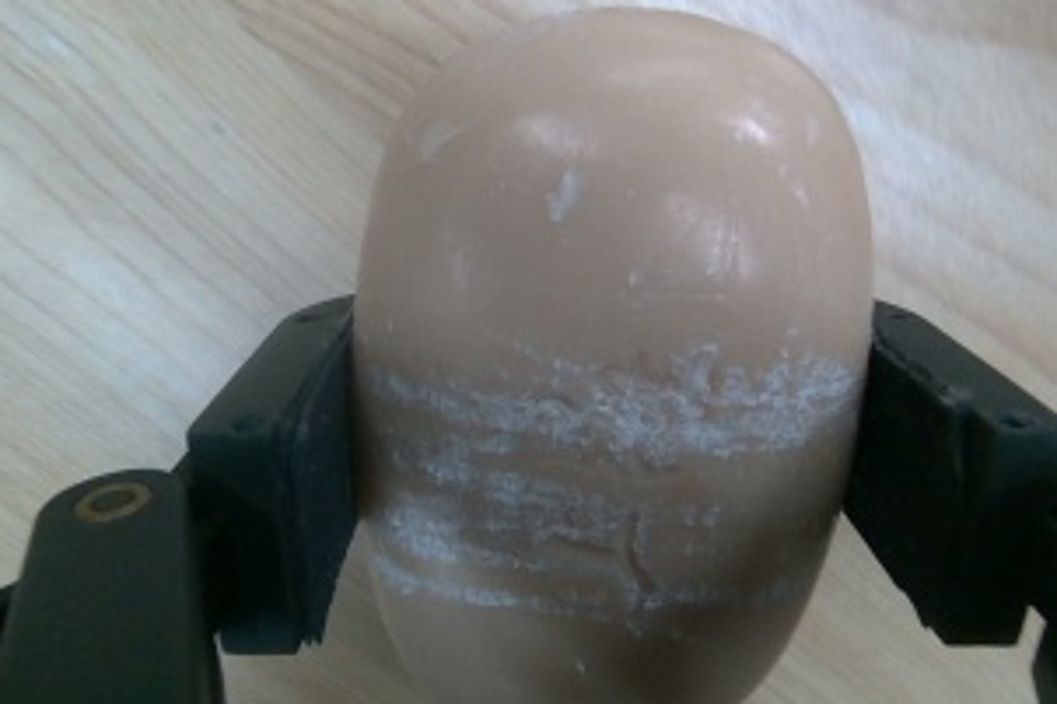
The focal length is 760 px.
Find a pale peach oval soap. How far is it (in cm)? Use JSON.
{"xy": [610, 330], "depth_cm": 7.0}
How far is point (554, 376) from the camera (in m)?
0.071
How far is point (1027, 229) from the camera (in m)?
0.124
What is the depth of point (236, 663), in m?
0.141
